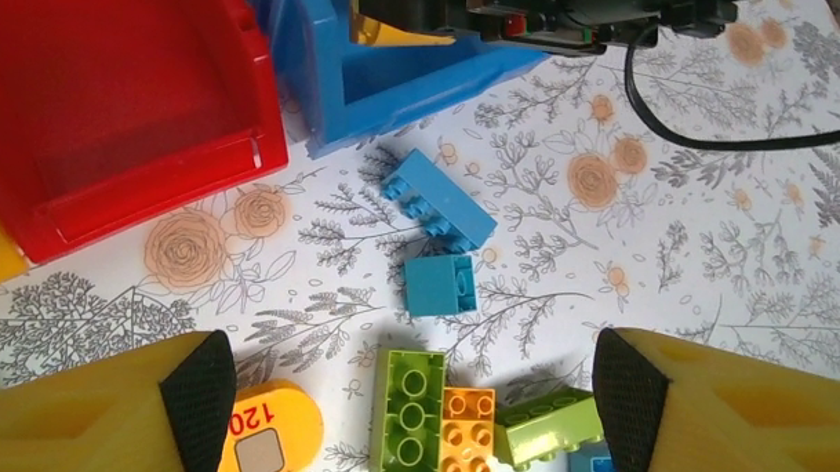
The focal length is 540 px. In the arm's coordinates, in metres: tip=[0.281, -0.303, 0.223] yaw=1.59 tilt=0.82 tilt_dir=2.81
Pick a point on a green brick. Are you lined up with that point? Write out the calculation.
Green brick: pixel (406, 423)
Going straight down, the gripper lands at: (276, 339)
Gap right in the image ≈ 0.065 m
Gap up in the image ≈ -0.042 m
Image right, in the arm's axes = (cos(yaw), sin(yaw)) = (cos(1.59), sin(1.59)) = (-0.019, 1.000)
Image up, in the arm's axes = (-sin(yaw), cos(yaw)) = (-1.000, -0.019)
Move = gap right × image right + gap up × image up = 0.065 × (-0.019, 1.000) + (-0.042) × (-1.000, -0.019) = (0.041, 0.066) m
New position = tip + move = (0.281, -0.303) + (0.041, 0.066) = (0.322, -0.237) m
Distance to move = √(0.041² + 0.066²) = 0.078 m
Lined up (within 0.02 m)? 0.078 ≥ 0.02, so no
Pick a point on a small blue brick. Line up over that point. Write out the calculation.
Small blue brick: pixel (428, 195)
Going straight down, the gripper lands at: (276, 339)
Gap right in the image ≈ 0.072 m
Gap up in the image ≈ 0.074 m
Image right, in the arm's axes = (cos(yaw), sin(yaw)) = (cos(1.59), sin(1.59)) = (-0.019, 1.000)
Image up, in the arm's axes = (-sin(yaw), cos(yaw)) = (-1.000, -0.019)
Move = gap right × image right + gap up × image up = 0.072 × (-0.019, 1.000) + 0.074 × (-1.000, -0.019) = (-0.075, 0.071) m
New position = tip + move = (0.281, -0.303) + (-0.075, 0.071) = (0.206, -0.232) m
Distance to move = √((-0.075)² + 0.071²) = 0.103 m
Lined up already (within 0.02 m)? 0.103 ≥ 0.02, so no
